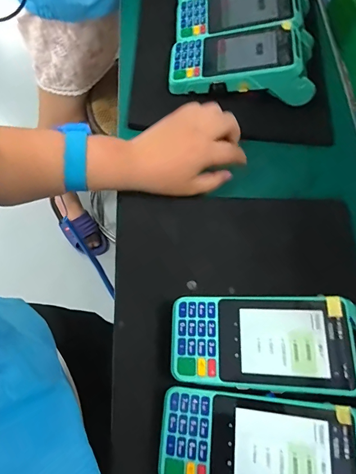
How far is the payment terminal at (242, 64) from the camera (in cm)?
43.6
